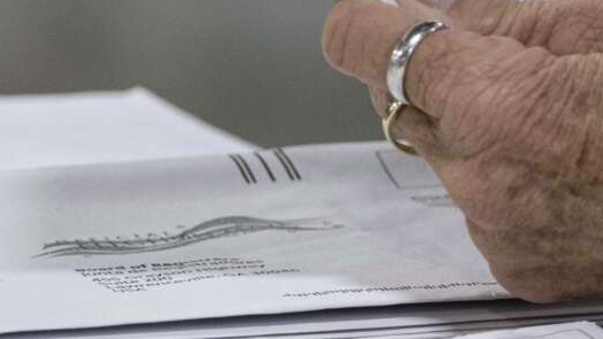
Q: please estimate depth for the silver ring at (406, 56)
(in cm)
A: roughly 58.4 cm
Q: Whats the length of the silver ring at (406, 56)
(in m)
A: roughly 0.022 m
